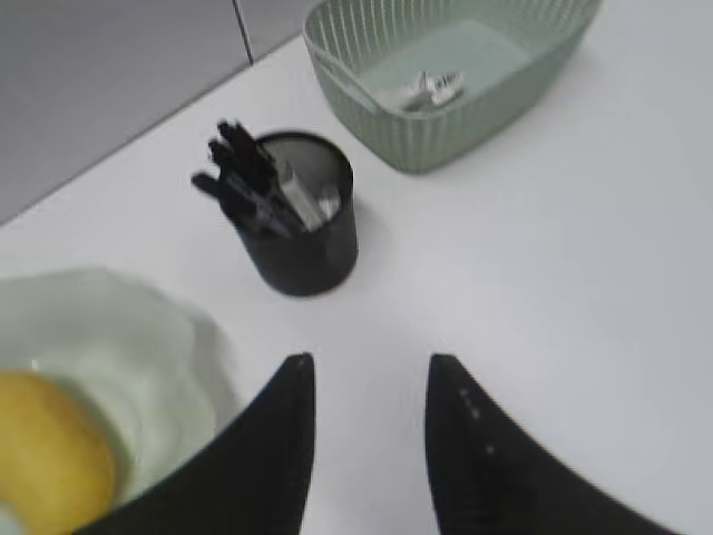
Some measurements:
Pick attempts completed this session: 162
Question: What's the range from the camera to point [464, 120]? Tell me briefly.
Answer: Approximately 384 millimetres.

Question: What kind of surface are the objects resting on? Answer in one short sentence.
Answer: The objects are resting on a smooth white tabletop.

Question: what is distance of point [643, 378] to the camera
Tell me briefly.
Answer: Looks like 366 millimetres.

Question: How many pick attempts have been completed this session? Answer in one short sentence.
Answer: 162 pick attempts have been completed this session.

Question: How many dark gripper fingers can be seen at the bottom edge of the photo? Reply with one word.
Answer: Two

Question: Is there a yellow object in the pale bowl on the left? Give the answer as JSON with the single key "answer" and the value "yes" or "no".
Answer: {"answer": "yes"}

